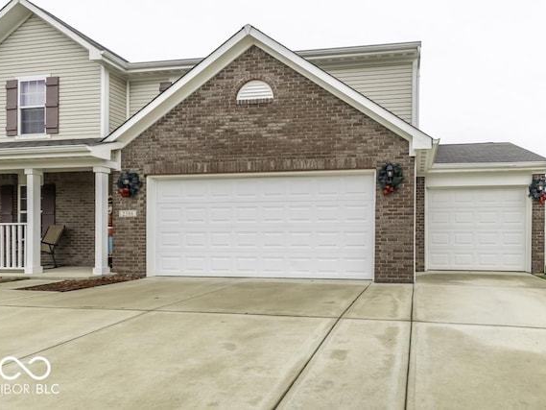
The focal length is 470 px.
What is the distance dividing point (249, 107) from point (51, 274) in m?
6.40

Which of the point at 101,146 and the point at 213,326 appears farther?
the point at 101,146

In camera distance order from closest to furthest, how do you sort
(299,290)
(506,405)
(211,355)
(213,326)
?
(506,405) < (211,355) < (213,326) < (299,290)

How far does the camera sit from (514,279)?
10.6 m

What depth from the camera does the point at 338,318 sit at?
630 cm

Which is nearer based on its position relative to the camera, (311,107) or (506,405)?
(506,405)

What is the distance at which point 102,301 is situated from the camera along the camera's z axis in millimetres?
7818

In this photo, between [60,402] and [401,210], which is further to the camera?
[401,210]

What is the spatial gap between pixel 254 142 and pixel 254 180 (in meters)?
0.88

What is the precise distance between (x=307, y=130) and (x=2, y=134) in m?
9.18

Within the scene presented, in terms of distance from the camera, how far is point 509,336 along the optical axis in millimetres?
5376

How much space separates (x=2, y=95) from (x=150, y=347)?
1196 cm

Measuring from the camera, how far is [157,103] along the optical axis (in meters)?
11.1

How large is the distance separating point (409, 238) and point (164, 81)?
8.42m

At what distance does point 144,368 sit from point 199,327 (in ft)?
5.09

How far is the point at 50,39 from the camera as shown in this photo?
1354 cm

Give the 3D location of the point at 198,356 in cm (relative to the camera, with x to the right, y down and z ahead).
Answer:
(-74, 150, 466)

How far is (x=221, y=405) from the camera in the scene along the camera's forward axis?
3.47 metres

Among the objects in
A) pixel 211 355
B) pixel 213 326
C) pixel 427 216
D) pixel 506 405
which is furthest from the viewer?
pixel 427 216

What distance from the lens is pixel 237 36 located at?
10.7 meters

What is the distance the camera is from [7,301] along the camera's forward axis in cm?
803

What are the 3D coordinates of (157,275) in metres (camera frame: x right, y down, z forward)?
(-2.84, 1.73, 11.61)

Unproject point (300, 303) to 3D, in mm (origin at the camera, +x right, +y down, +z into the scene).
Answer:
(443, 1572, 7460)
